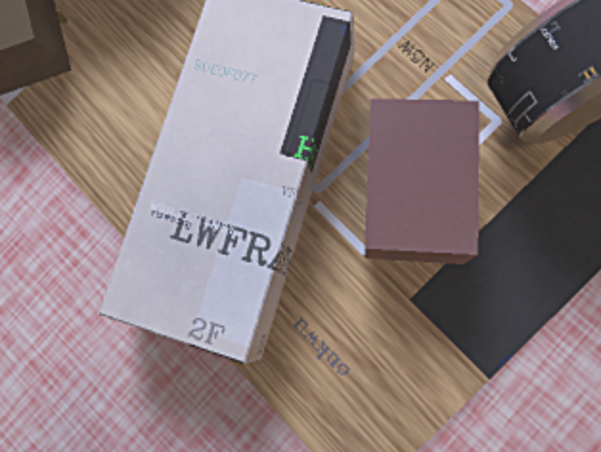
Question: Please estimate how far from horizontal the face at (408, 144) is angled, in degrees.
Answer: 0 degrees

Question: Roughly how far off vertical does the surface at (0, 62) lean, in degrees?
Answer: 1 degree

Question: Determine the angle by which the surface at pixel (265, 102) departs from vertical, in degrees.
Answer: 90 degrees

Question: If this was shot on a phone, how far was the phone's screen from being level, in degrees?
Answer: 10 degrees

